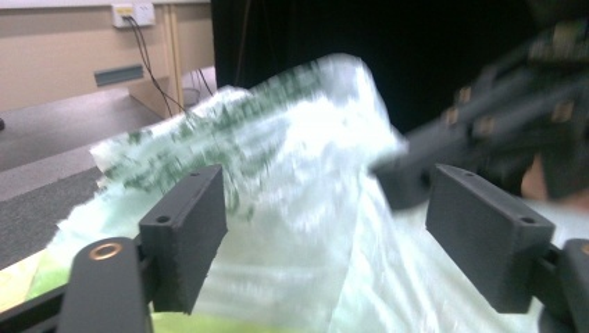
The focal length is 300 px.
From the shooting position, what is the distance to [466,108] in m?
0.151

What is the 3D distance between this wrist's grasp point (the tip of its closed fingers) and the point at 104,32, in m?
1.476

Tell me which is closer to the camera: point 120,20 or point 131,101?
point 120,20

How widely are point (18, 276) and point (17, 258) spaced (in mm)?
838

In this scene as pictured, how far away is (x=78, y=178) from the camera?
130.8cm

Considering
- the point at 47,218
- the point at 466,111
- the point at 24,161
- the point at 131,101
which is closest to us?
the point at 466,111

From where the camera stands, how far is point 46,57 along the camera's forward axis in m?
1.123

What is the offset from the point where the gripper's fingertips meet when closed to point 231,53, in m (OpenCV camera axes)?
(-0.331, -0.589, 1.438)

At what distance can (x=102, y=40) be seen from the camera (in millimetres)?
1236

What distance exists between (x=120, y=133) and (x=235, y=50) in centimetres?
77.1

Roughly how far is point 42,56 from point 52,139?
54.6 cm

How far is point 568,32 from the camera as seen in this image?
0.140 m

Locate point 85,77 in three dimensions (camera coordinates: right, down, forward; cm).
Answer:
(-87.3, -37.4, 125.2)

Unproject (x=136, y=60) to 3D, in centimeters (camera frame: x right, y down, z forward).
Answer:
(-72.4, -48.9, 138.2)

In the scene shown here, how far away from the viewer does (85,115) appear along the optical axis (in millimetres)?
1705

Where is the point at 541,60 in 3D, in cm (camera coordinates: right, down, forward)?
(11.8, -5.1, 14.3)

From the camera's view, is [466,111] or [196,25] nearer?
[466,111]

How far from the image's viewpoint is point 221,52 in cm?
155.1

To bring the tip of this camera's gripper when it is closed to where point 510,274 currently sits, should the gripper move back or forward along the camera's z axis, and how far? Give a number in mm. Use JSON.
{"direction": "back", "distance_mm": 46}

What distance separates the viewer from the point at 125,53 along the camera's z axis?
1330 mm

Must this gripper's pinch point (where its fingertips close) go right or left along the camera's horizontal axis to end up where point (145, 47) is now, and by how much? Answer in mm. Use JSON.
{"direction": "left", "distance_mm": 696}

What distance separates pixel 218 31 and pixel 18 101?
876 mm

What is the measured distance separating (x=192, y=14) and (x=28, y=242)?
1182 mm

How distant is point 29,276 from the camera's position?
0.379 meters

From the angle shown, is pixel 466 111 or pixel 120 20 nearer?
pixel 466 111

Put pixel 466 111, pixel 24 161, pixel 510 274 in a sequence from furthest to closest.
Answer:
pixel 24 161
pixel 466 111
pixel 510 274

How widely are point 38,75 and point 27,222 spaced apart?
553 mm
